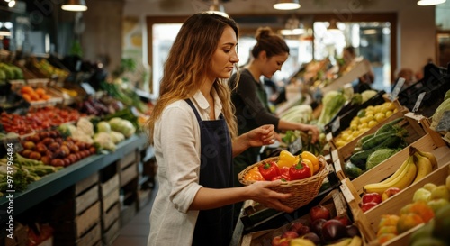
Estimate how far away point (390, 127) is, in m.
3.109
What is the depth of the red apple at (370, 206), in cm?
209.9
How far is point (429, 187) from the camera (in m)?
1.879
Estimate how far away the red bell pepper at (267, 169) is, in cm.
235.0
